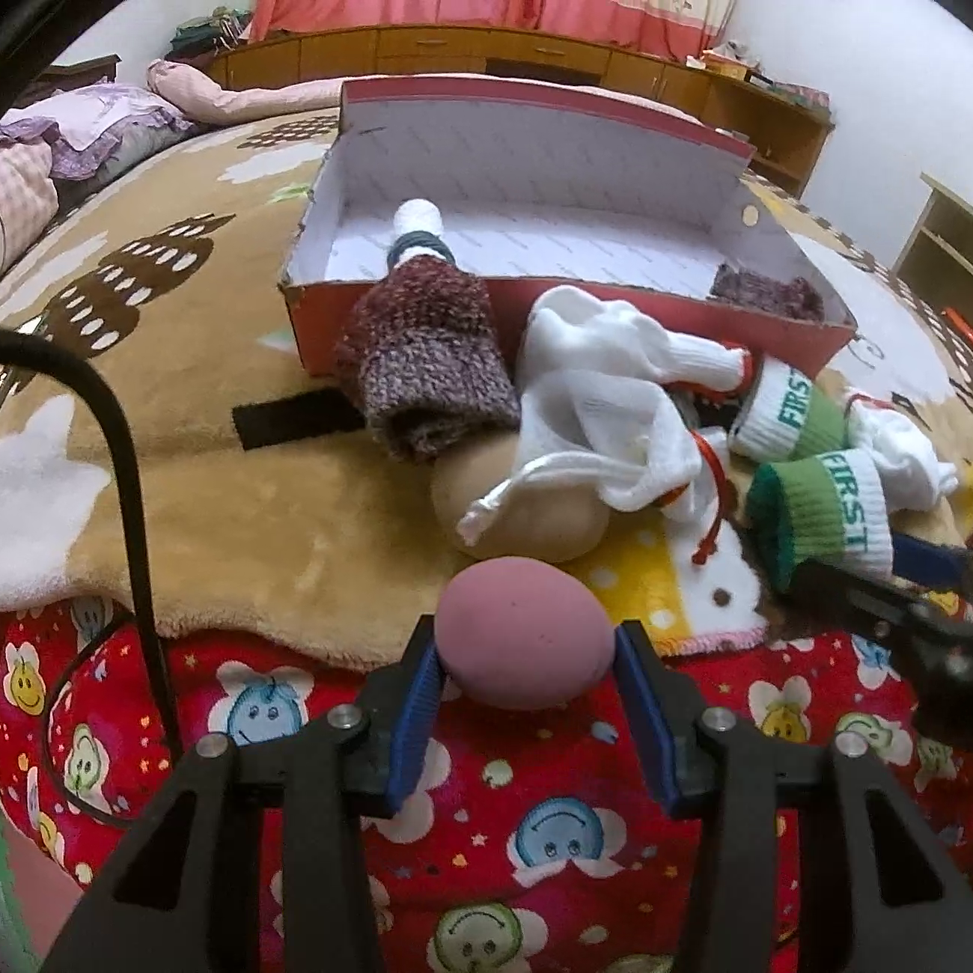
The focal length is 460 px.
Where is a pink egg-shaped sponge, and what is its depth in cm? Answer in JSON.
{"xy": [522, 636], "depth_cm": 9.8}
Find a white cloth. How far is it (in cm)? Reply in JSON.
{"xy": [913, 477], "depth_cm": 13.6}
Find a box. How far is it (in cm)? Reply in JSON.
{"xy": [551, 187], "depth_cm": 25.3}
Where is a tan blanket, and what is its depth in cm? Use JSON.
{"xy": [314, 545], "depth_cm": 13.8}
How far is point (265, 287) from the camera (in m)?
0.192
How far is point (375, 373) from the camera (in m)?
0.115
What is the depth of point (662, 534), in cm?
16.3
